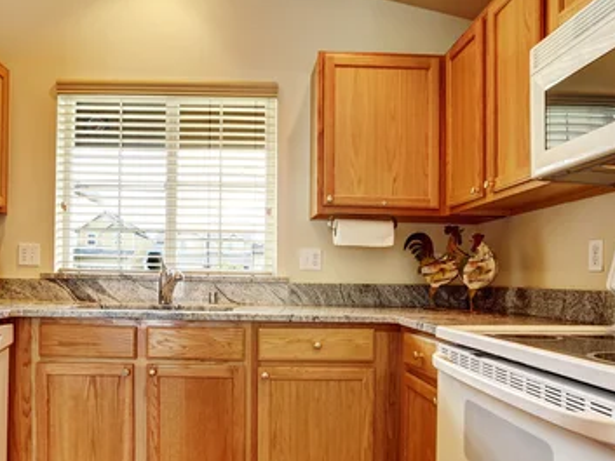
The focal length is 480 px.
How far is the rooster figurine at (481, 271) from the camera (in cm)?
210.5
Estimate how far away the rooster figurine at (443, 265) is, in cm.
224.8
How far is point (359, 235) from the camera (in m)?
2.32
